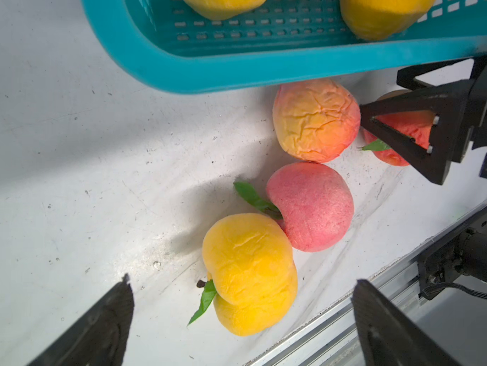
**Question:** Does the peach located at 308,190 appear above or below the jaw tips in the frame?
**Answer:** Above.

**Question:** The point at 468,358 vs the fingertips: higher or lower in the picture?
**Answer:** Lower.

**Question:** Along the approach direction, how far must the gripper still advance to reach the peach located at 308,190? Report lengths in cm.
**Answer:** Approx. 8.6 centimetres.

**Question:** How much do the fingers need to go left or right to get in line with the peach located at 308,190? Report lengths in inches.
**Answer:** Right: 2.2 inches.

